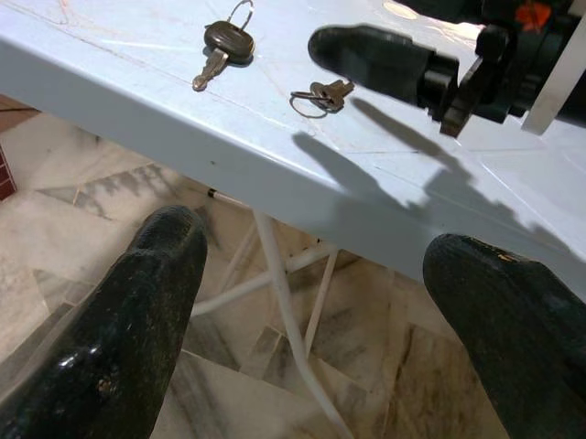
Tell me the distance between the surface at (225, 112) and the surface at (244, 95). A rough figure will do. 1 in
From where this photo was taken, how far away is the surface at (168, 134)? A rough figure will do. 8 in
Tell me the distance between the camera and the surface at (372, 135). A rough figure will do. 9 in
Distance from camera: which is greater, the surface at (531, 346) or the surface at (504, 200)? the surface at (504, 200)
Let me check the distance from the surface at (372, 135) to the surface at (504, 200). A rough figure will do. 4 in
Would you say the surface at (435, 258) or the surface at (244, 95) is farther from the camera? the surface at (244, 95)
